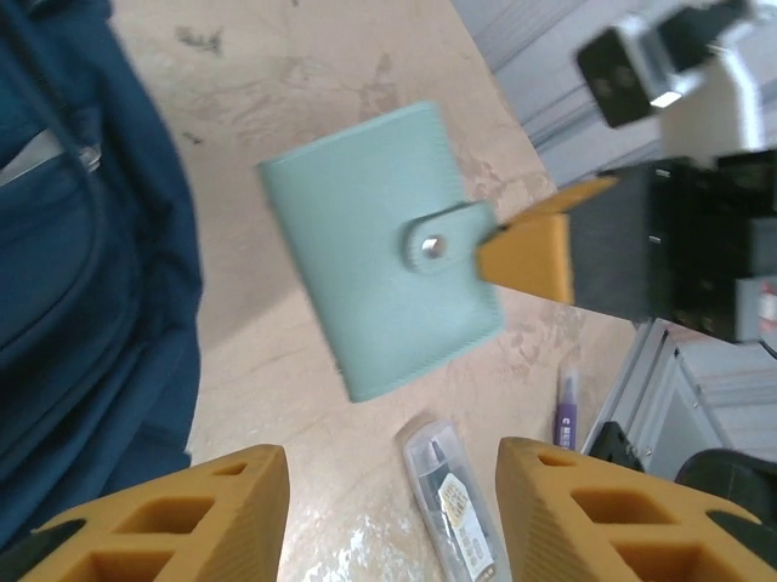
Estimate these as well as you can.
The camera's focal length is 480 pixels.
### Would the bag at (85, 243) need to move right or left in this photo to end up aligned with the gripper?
Right.

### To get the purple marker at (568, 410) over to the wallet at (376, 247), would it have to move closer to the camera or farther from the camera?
Closer.

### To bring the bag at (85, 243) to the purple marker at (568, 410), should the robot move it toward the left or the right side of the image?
Right.

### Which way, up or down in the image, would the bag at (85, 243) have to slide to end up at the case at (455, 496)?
Down.

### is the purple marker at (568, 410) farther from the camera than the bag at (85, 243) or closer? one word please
Farther.

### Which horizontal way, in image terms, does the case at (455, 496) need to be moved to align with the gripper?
Left.

